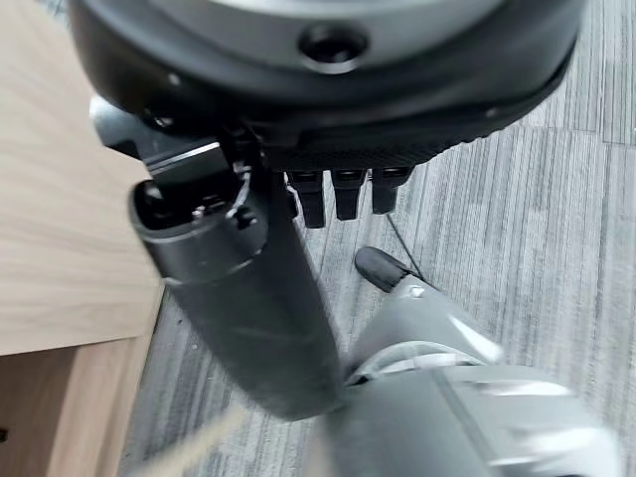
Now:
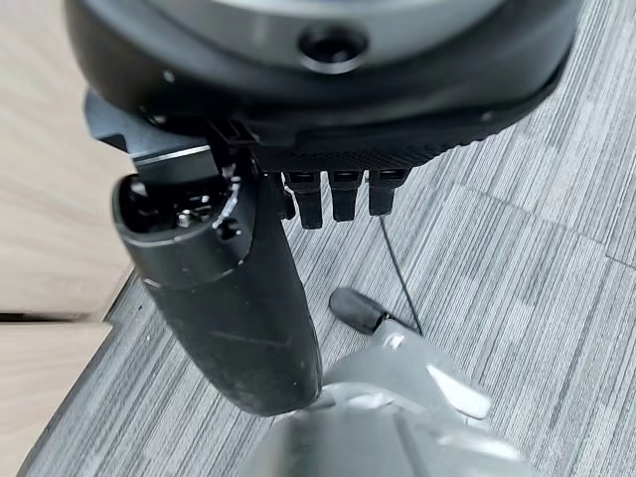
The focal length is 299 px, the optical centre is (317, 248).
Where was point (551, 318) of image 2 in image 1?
[567, 217]
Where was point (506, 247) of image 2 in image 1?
[504, 164]
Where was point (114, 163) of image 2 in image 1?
[120, 189]
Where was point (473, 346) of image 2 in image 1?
[499, 264]
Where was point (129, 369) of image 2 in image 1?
[186, 379]
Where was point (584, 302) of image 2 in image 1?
[596, 193]
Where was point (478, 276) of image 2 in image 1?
[485, 199]
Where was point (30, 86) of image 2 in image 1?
[29, 130]
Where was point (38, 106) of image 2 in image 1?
[41, 148]
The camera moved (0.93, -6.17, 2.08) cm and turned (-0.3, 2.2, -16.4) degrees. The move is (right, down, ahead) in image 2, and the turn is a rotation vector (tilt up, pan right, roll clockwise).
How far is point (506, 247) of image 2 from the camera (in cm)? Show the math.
Match in image 1: (504, 164)
Lens distortion: small
With the camera's turn undone = (504, 164) rotated by (0.3, -2.2, 16.4) degrees = (504, 218)
Shift in y = 218 - 247 = -29 px
Pixels from centre = 218 - 248 = -30 px
Depth = (focal length * move down - pixels from centre * move ahead) / shift = (299 * (-6.17) - (-30) * 2.08) / (-29) = (-1844.83 - (-62.4)) / (-29) = -1782.43 / (-29) = 61.5 cm
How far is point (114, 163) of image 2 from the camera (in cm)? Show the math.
Match in image 1: (120, 189)
Lens distortion: small
With the camera's turn undone = (120, 189) rotated by (0.3, -2.2, 16.4) degrees = (129, 130)
Shift in y = 130 - 163 = -33 px
Pixels from centre = 130 - 248 = -118 px
Depth = (focal length * move down - pixels from centre * move ahead) / shift = (299 * (-6.17) - (-118) * 2.08) / (-33) = (-1844.83 - (-245.44)) / (-33) = -1599.39 / (-33) = 48.5 cm
